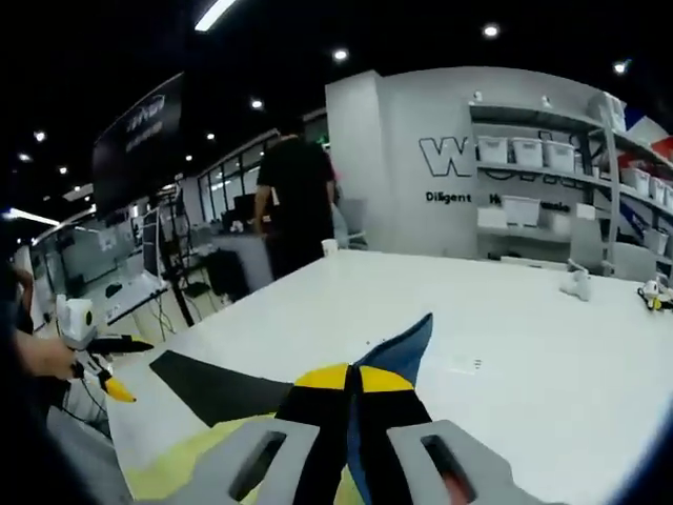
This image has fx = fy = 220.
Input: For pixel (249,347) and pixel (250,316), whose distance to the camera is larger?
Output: Pixel (250,316)
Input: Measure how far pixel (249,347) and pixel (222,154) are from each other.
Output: 5.743 m
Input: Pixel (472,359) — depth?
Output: 0.350 m
